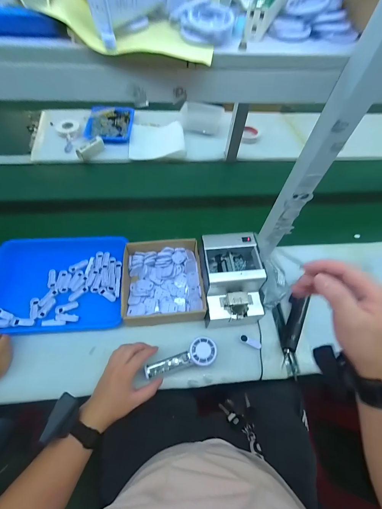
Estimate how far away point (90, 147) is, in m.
0.82
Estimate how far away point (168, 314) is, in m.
0.55
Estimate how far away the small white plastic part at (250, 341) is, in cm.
53.0
